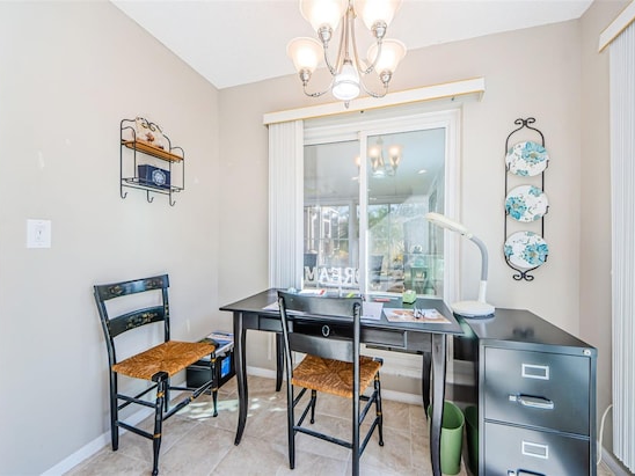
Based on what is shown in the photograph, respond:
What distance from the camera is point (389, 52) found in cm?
142

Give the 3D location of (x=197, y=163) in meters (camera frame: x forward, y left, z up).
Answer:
(2.43, 1.00, 0.62)

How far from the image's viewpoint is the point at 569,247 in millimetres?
1778

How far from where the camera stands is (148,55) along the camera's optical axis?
2.00 metres

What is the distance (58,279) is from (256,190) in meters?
1.48

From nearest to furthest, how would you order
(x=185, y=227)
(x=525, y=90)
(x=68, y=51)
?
(x=68, y=51) < (x=525, y=90) < (x=185, y=227)

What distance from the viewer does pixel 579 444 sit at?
114 centimetres

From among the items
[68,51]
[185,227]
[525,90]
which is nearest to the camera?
[68,51]

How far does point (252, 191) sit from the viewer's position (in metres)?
2.58

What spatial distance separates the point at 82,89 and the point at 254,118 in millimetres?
1236

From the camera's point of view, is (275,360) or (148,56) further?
(275,360)

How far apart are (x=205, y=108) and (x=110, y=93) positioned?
0.88 metres

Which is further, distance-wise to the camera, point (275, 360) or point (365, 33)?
point (275, 360)

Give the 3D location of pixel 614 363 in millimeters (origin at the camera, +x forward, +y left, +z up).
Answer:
(1389, -1455, -613)

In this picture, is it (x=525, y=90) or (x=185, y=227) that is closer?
(x=525, y=90)

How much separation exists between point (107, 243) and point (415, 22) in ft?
7.74

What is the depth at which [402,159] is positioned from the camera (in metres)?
2.23

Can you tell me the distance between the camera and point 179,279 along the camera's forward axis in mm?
2243

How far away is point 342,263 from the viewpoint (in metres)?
2.43

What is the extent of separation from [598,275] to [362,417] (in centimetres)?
152

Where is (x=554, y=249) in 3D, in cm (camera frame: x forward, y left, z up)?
(181, -150, -7)

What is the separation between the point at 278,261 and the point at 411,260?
1071 millimetres

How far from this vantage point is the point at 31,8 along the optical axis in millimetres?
1364
